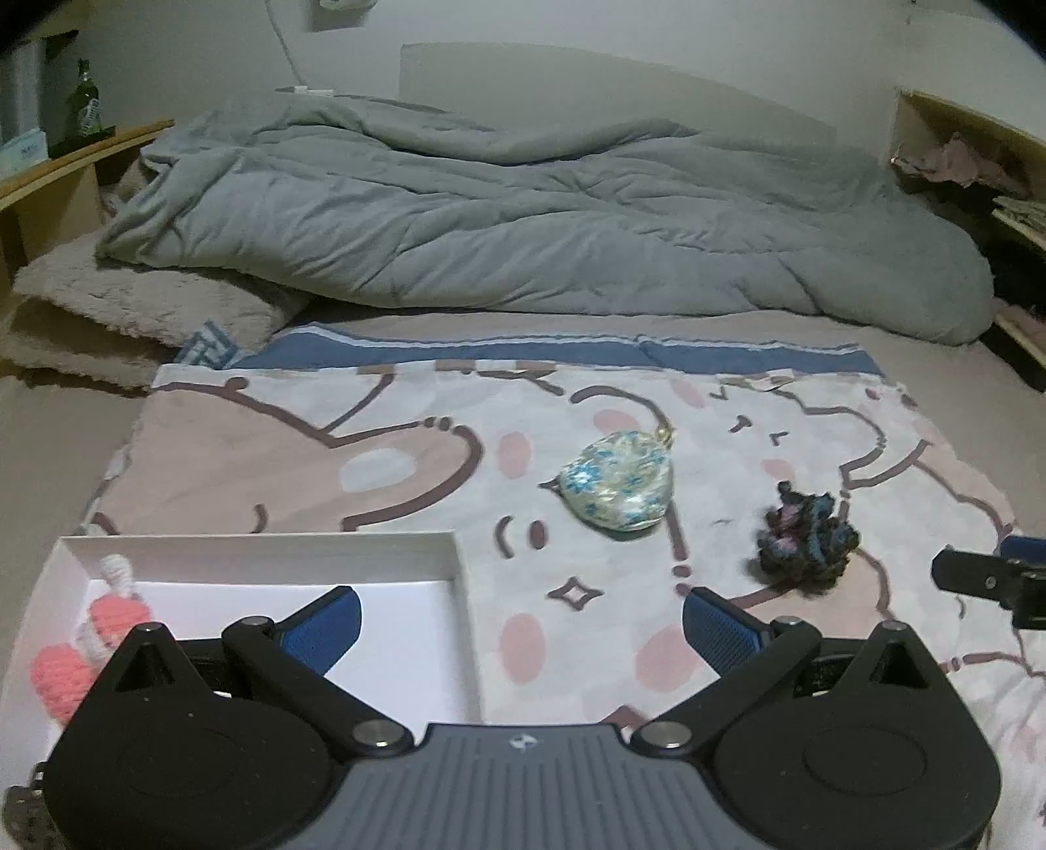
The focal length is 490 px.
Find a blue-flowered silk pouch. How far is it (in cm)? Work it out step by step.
Position in the image: (619, 482)
Edges: (558, 483), (672, 480)
Size in the image = sqrt((672 - 558)^2 + (483 - 480)^2) = 114 px
Actual size: about 8.7 cm
Depth = focal length * actual size / size in the image = 490 * 8.7 / 114 = 37.4 cm
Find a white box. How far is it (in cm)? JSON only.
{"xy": [412, 659], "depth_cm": 27.5}
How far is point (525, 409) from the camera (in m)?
0.434
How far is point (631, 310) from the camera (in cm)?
63.4
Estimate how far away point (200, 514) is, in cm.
33.3
